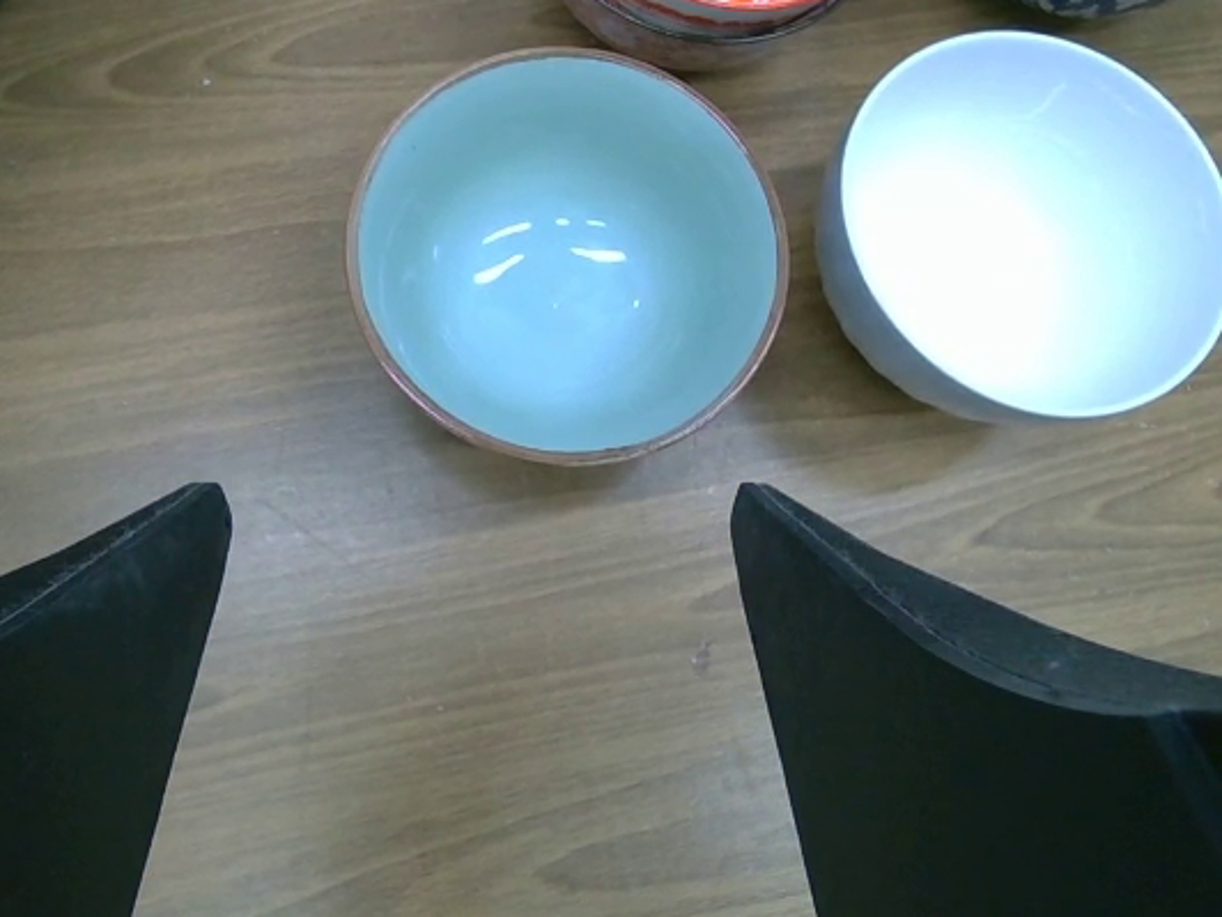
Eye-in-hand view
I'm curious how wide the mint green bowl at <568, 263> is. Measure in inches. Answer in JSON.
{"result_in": 4.7}

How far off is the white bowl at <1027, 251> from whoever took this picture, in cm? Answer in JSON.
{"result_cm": 29.0}

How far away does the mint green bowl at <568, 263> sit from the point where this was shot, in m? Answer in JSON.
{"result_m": 0.282}

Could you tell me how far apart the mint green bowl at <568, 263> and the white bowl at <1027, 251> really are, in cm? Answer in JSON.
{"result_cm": 15.0}

